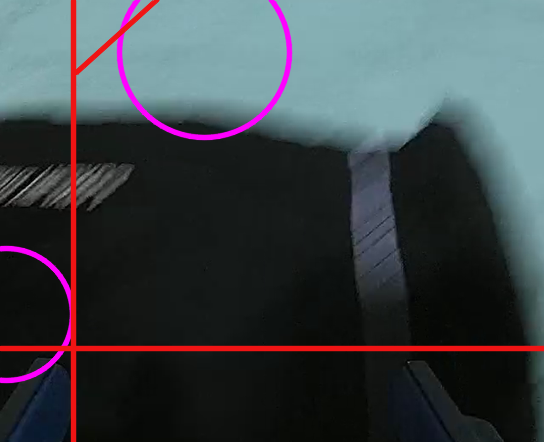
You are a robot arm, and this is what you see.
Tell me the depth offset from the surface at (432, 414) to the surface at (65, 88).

11.3 inches.

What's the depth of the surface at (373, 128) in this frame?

13.3 inches.

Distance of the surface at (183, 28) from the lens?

15.4 inches.

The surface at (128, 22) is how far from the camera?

15.9 inches.

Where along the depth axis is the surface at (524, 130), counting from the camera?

12.5 inches.

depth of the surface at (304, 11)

15.1 inches.

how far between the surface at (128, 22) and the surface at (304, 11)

5.7 inches.

